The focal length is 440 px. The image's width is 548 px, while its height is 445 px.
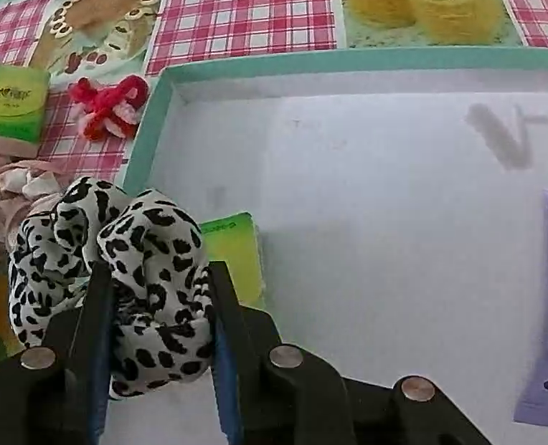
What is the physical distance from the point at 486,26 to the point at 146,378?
10.19 inches

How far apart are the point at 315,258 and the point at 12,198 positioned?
0.16m

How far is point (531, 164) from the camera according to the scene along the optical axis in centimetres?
19.2

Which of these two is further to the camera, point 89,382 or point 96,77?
point 96,77

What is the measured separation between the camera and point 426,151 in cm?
20.5

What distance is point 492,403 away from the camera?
157mm

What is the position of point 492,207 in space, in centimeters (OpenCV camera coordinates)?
(10.4, -0.3, 18.9)

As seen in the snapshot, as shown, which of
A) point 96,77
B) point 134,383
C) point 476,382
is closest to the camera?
point 134,383

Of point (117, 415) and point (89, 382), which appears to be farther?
point (117, 415)

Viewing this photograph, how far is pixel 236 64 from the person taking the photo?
0.705 ft

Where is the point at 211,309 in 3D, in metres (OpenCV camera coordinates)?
(-0.014, 0.020, 0.101)

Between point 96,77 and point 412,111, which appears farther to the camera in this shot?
point 96,77

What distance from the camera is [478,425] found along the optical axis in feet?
0.51

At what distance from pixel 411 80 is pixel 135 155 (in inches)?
5.73

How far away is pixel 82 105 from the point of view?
23.8 centimetres

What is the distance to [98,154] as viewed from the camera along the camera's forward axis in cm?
24.4

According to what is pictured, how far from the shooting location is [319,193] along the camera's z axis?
0.21 meters

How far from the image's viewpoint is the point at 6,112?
23.2 centimetres

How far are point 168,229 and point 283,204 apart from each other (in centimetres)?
10.5

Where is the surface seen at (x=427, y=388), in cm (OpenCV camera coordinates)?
(3.1, 3.2, 7.7)

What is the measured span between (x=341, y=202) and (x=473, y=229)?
65 millimetres

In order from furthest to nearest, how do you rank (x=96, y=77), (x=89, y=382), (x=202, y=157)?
(x=96, y=77)
(x=202, y=157)
(x=89, y=382)

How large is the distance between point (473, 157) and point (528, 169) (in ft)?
0.10
